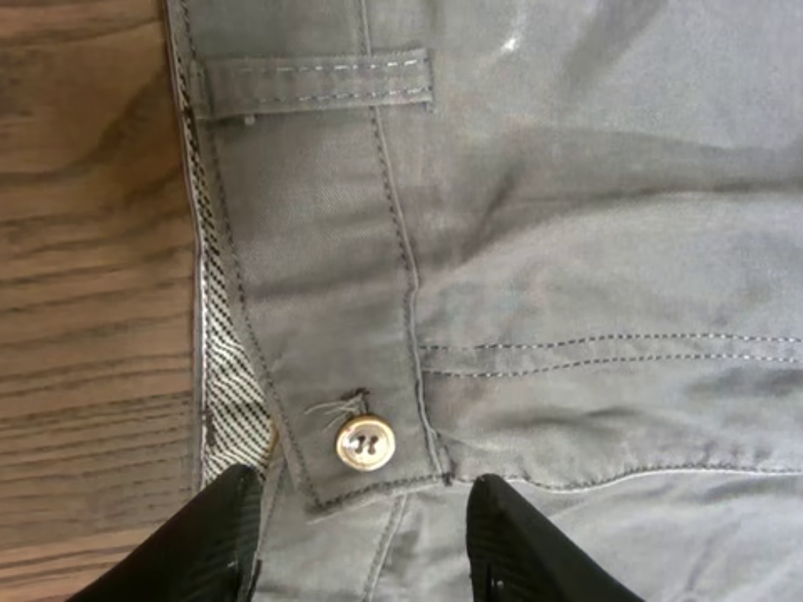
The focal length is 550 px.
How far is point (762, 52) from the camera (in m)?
0.131
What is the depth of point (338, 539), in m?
0.163
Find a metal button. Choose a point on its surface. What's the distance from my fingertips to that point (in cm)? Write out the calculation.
Where the fingertips would meet: at (362, 494), depth ≈ 9.5 cm
Metal button: at (363, 437), depth ≈ 15.0 cm
Ahead = object depth - fingertip depth = 15.0 - 9.5 = 5.5 cm
Right of the fingertips ≈ 0.0 cm
Down from the fingertips ≈ 0.3 cm
Distance = √(ahead² + right² + down²) = √(5.5² + 0.0² + 0.3²) = 5.5 cm
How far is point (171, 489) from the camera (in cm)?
14.9
